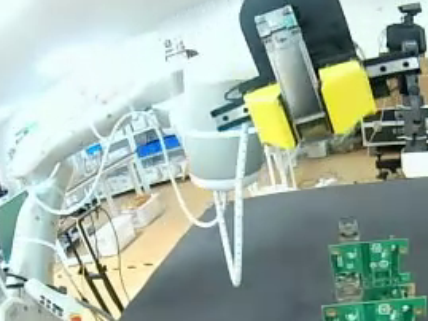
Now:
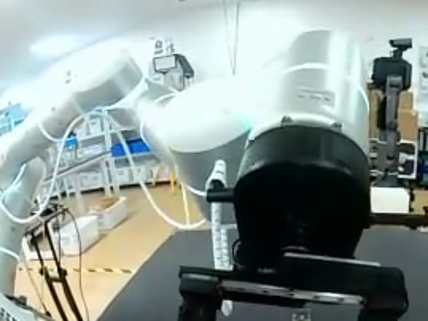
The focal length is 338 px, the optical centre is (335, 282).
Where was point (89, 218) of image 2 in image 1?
[124, 217]
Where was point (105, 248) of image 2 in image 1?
[142, 245]
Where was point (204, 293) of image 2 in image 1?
moved
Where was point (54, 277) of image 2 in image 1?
[94, 274]
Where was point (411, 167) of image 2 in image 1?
out of view
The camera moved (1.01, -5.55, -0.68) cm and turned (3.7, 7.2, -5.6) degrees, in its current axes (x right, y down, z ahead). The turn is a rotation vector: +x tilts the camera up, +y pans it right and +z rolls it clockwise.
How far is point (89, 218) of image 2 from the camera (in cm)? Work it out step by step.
Match in image 1: (124, 217)
Lens distortion: too large to triangulate
Depth ~ 261.8 cm
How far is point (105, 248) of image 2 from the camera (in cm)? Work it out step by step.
Match in image 1: (142, 245)
Lens distortion: too large to triangulate
Depth ~ 251.7 cm
